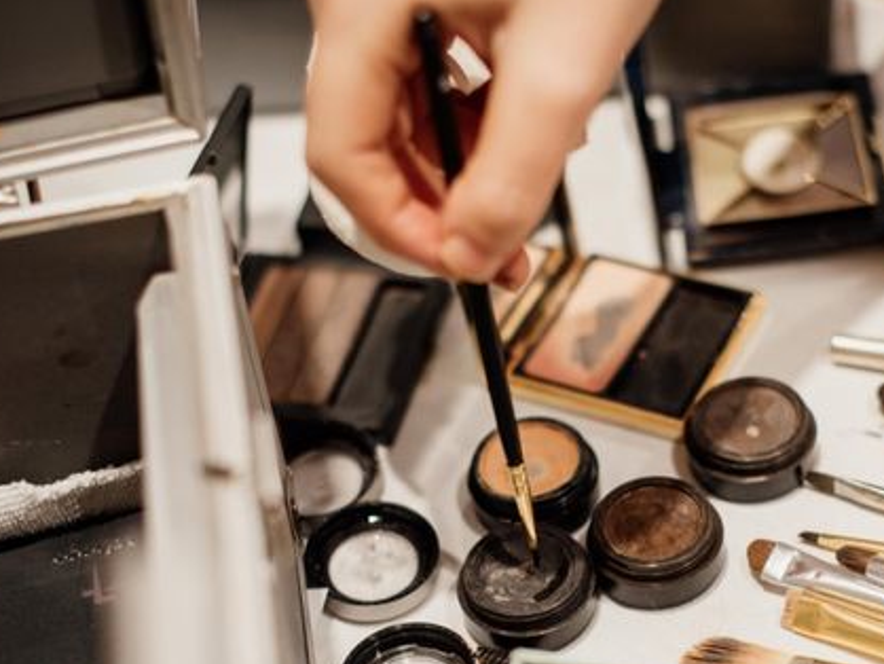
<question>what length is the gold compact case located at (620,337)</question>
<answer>Best guess, 2.8 inches.</answer>
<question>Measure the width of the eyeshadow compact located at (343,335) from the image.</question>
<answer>2.4 inches</answer>
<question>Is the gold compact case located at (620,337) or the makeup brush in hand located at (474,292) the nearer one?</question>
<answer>the makeup brush in hand</answer>
